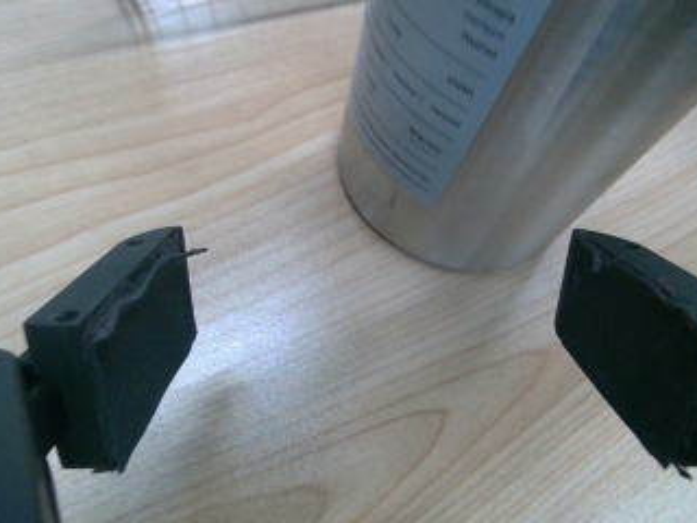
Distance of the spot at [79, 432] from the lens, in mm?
Roughly 69 millimetres from the viewpoint.

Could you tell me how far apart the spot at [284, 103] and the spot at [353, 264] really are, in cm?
Around 7.4 centimetres.

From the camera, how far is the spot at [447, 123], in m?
0.113 metres, roughly.

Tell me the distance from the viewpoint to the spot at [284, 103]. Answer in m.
It's roughly 0.183 metres from the lens.

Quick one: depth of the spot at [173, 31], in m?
I'd estimate 0.193 metres.

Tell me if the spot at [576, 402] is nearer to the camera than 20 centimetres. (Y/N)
Y.

